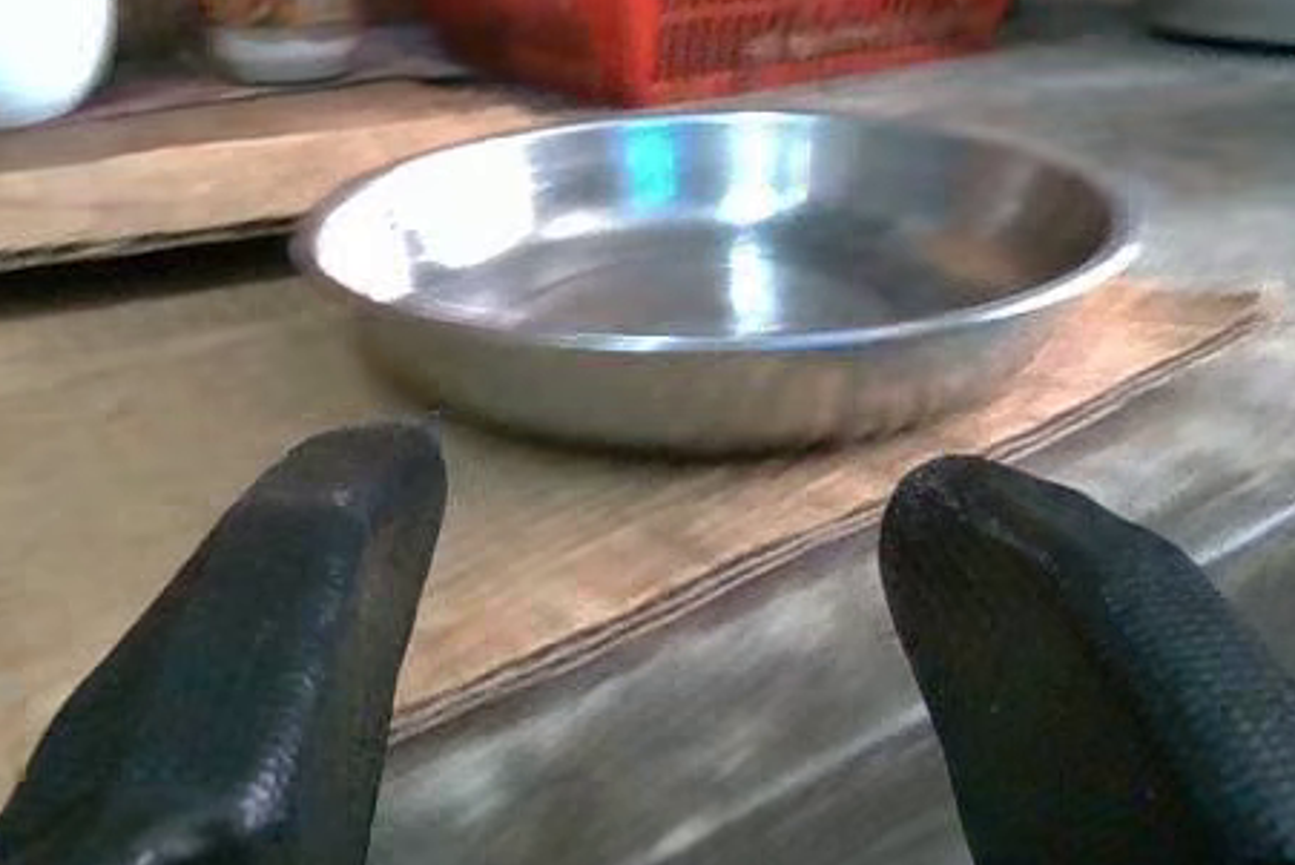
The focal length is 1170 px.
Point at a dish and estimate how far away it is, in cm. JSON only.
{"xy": [725, 268], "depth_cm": 27.9}
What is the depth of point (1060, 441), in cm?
20.7
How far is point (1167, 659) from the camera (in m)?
0.066
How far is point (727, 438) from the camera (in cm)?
19.0
